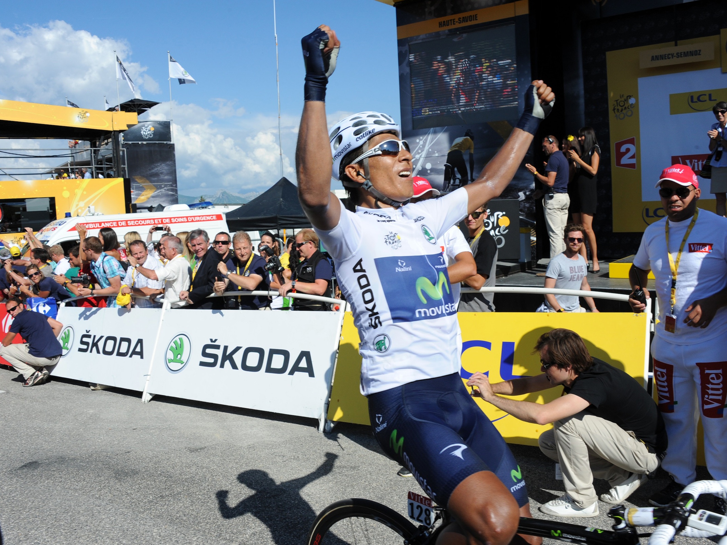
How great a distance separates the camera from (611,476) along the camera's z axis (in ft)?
13.3

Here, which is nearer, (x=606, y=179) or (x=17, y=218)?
(x=606, y=179)

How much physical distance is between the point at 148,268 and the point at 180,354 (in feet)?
5.85

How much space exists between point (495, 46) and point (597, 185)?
3.59 metres

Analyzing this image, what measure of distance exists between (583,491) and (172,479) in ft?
10.2

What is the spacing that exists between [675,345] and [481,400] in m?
1.63

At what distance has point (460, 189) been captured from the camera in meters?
2.71

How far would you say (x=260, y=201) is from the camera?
54.7 ft

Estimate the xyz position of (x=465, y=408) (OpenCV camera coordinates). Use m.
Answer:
(0.38, 0.50, 2.19)

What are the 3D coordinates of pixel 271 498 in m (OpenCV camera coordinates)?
(-0.67, 1.65, 4.33)

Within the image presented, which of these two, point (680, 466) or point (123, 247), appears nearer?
point (680, 466)

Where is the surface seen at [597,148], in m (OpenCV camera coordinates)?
(3.74, -1.98, 9.50)

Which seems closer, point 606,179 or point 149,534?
point 149,534

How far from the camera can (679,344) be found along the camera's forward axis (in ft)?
12.9

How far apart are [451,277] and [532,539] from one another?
8.46 feet

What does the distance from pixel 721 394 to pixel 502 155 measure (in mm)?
2380

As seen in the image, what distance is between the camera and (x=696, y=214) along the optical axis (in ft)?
13.1

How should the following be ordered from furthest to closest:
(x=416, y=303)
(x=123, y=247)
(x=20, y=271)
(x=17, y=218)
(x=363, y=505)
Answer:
1. (x=17, y=218)
2. (x=123, y=247)
3. (x=20, y=271)
4. (x=363, y=505)
5. (x=416, y=303)

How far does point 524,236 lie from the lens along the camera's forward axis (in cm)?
1088

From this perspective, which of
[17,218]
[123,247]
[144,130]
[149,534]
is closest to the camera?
[149,534]

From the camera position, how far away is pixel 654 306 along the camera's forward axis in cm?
538

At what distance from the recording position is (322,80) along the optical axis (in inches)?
77.9

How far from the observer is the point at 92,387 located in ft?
27.6
